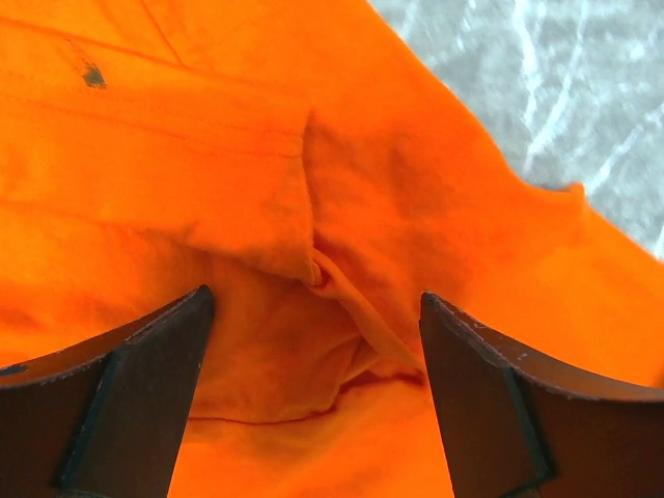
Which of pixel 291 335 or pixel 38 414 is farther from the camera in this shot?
pixel 291 335

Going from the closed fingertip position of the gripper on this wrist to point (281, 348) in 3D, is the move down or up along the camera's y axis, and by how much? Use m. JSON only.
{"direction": "down", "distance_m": 0.020}

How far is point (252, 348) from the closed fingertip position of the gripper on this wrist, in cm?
3.1

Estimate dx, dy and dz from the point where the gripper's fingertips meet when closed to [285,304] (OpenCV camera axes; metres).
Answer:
(-0.011, 0.003, 0.008)

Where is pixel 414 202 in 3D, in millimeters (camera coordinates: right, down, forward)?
(34, -20, 163)

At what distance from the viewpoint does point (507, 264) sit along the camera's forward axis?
0.181 metres

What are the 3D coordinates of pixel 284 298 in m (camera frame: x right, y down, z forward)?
(-0.018, 0.018, 0.157)

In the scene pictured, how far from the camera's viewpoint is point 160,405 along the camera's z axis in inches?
4.21

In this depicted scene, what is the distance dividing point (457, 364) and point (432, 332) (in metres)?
0.027

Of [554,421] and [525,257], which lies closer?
[554,421]

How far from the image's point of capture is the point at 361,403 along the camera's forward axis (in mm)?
174

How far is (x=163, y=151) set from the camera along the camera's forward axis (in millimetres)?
135

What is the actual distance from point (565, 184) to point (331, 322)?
0.135 metres

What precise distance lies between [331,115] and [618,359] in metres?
0.206

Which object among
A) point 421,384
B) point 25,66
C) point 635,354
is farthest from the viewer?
point 635,354

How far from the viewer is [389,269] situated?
164 mm

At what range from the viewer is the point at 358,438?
175 millimetres

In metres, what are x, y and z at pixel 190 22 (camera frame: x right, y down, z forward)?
(-0.046, -0.075, 0.132)

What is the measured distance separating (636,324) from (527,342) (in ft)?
0.249

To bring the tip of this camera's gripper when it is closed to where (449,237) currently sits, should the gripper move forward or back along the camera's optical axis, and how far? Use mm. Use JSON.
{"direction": "forward", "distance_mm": 19}

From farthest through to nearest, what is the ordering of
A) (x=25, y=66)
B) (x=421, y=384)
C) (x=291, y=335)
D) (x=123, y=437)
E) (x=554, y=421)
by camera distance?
(x=421, y=384) > (x=291, y=335) > (x=25, y=66) > (x=123, y=437) > (x=554, y=421)

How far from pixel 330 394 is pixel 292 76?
0.403 feet

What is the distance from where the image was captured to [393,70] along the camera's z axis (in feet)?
0.504

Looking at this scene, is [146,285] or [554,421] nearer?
[554,421]

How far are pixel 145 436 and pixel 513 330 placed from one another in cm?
16.3

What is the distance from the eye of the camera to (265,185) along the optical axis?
0.474ft

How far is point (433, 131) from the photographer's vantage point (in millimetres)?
159
